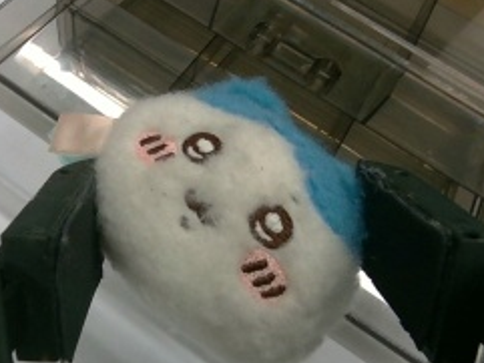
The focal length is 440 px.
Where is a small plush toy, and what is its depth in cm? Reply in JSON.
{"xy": [229, 199], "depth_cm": 7.0}
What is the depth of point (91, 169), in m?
0.084
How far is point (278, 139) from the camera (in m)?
0.077
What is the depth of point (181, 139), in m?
0.078
